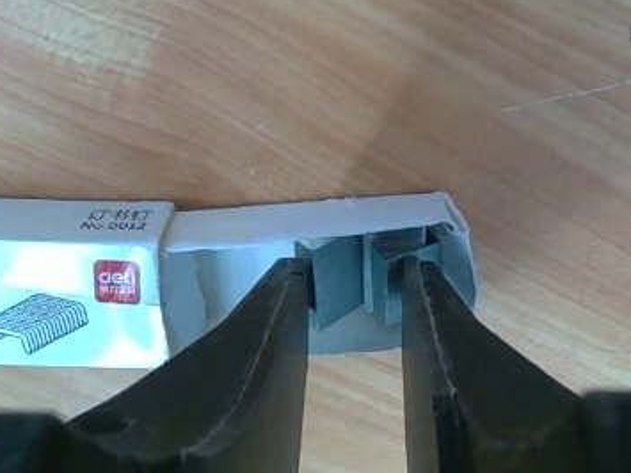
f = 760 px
please estimate depth for the point at 210,370
(in m) Round it.
0.09
Given the point at 244,98 and the point at 580,352, return the one farther from the camera.
point at 580,352
How far away from the viewer does the point at 626,249 sit, in m? Round it.
0.15
What distance separates the point at 489,132 from the camera, in m? Round it.
0.14
Find out if the point at 100,237 is farther than 0.29 metres from the camera
No
Give the 3D distance separating the point at 100,237 and the point at 210,370. (in m) Round it.
0.06
